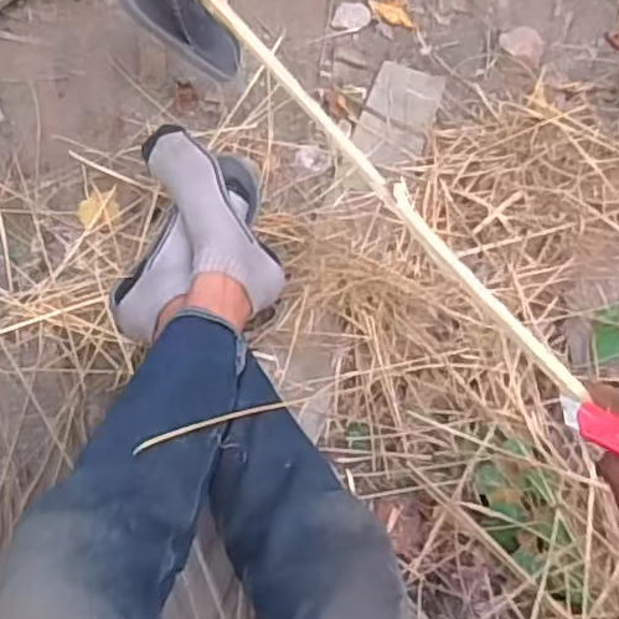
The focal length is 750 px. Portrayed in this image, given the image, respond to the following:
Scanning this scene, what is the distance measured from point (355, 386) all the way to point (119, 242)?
37.2 cm

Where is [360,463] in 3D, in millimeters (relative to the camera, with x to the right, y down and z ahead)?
(55, 176, 893)

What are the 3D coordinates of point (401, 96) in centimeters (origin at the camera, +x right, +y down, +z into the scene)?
(13.9, -33.4, 117.4)

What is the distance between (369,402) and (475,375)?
129 millimetres

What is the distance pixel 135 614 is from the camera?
1.704ft

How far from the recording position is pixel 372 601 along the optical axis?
23.03 inches

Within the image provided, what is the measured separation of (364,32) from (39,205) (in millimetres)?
598

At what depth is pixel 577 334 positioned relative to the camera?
98.7 cm

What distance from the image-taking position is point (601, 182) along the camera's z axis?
107.5 cm

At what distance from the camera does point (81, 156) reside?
1.02 m

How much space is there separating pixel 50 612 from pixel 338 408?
1.599 feet

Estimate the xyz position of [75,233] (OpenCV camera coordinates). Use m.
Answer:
(-0.323, -0.104, 0.999)

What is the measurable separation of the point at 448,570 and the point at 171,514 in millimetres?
371

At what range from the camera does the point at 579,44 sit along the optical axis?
127.8 cm

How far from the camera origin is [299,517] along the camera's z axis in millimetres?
653

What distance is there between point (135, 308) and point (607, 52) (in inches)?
35.06

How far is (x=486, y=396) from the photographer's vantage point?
911 millimetres

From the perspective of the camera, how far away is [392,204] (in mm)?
622
